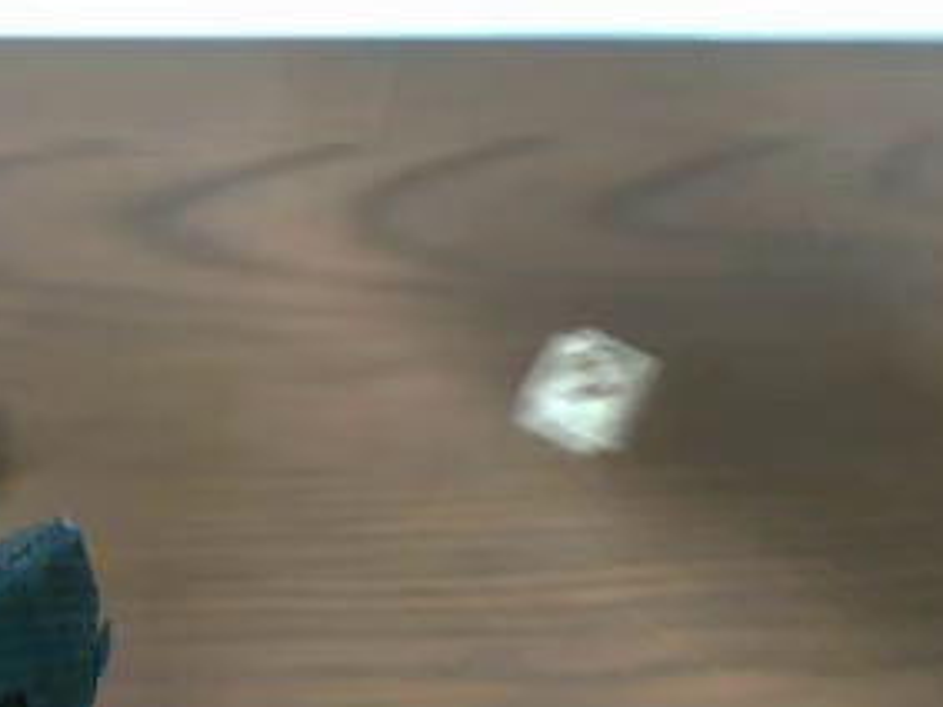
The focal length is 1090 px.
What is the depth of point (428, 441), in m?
0.414
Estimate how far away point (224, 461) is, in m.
0.402
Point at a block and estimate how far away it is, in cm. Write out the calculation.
Pixel: (588, 381)
Edge pixels: (562, 444), (608, 336)
Size in pixels = sqrt((608 - 562)**2 + (444 - 336)**2) = 117 px
True size ~ 4.7 cm
Distance = focal length * true size / size in pixels = 1090 * 4.7 / 117 = 43.8 cm
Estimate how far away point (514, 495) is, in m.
0.407
